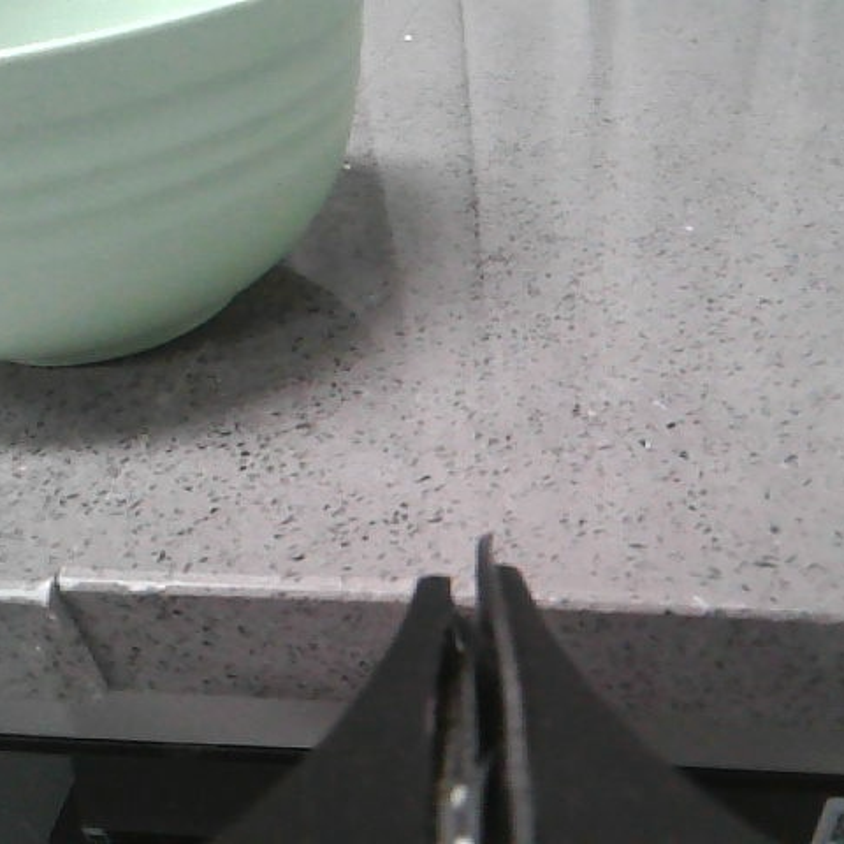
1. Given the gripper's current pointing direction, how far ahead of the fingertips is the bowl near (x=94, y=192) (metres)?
approx. 0.088 metres
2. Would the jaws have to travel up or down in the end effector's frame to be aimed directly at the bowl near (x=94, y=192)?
up
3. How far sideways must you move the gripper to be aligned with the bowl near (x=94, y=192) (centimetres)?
left 7.9 centimetres
